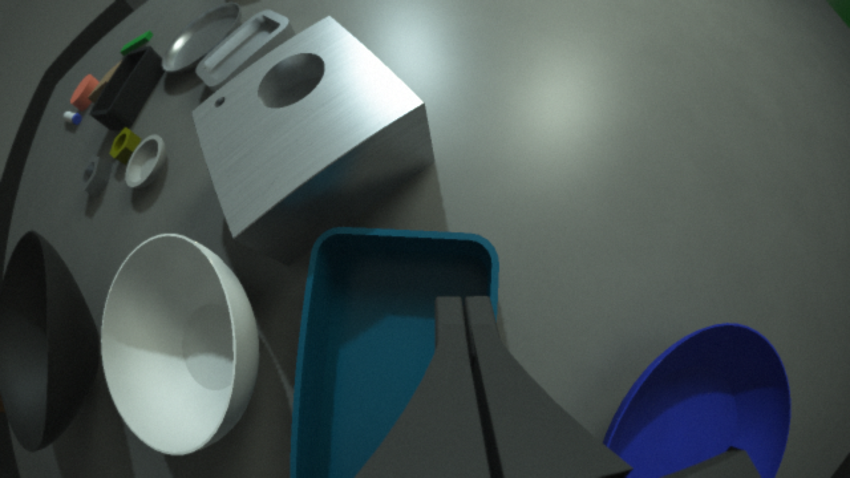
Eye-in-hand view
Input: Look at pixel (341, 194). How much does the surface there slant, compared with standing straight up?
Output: 0 deg
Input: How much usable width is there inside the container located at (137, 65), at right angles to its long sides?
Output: 55 mm
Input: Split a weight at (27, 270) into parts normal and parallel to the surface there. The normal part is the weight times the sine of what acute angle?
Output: 27 deg
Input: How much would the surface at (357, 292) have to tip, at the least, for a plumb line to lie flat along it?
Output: 90 deg
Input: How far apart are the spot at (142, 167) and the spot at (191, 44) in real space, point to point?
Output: 166 mm
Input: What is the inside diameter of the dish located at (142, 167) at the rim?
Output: 43 mm
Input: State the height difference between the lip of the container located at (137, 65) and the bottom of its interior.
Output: 31 mm
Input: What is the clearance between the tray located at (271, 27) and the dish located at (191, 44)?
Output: 9 mm
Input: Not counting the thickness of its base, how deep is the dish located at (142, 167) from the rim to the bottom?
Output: 12 mm
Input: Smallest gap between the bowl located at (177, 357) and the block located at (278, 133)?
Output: 17 mm
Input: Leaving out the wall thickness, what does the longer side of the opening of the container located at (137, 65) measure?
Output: 83 mm
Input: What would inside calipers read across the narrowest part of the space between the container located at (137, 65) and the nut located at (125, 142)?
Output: 23 mm
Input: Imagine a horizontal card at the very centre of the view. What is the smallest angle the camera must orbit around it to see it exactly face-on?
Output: 18 deg
